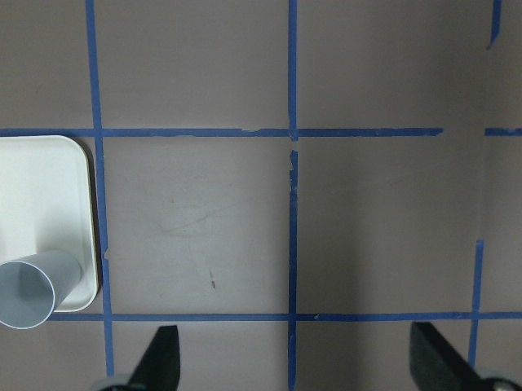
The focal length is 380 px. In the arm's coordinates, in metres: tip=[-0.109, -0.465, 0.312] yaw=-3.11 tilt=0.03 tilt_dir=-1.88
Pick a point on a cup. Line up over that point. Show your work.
Cup: at (37, 281)
Going straight down, the gripper lands at: (272, 221)
Gap right in the picture ~ -0.293 m
Gap up in the picture ~ -0.067 m
Picture right, in the arm's axes = (cos(yaw), sin(yaw)) = (cos(-3.11), sin(-3.11)) = (-1.000, -0.032)
Picture up, in the arm's axes = (-sin(yaw), cos(yaw)) = (0.032, -1.000)
Move = gap right * picture right + gap up * picture up = -0.293 * (-1.000, -0.032) + (-0.067) * (0.032, -1.000) = (0.291, 0.076) m
Target = tip + move = (-0.109, -0.465) + (0.291, 0.076) = (0.182, -0.389) m
Length of the move = sqrt(0.291**2 + 0.076**2) = 0.301 m
Already lined up (within 0.02 m)? 0.301 >= 0.02, so no
